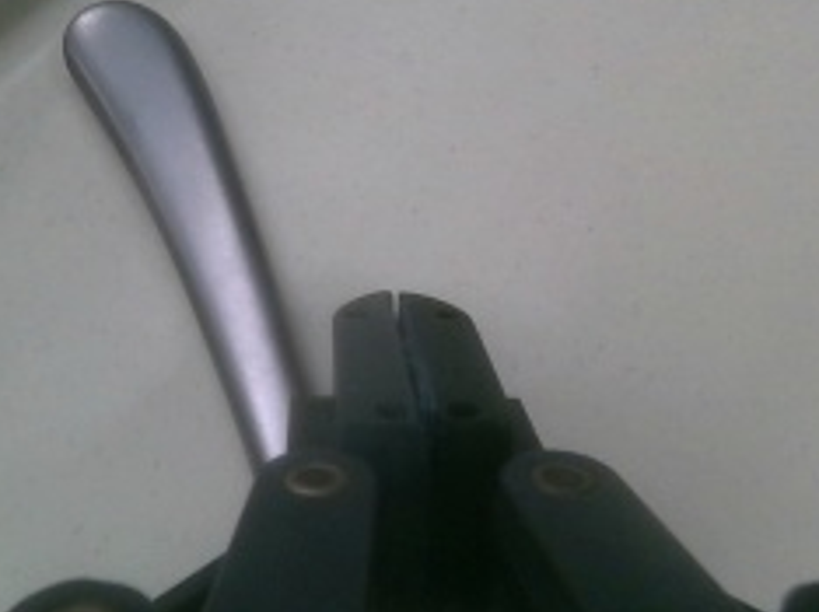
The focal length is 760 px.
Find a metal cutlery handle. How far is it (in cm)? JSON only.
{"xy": [183, 190], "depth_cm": 11.9}
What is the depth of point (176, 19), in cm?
13.0
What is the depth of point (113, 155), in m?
0.123
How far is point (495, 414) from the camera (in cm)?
7.7
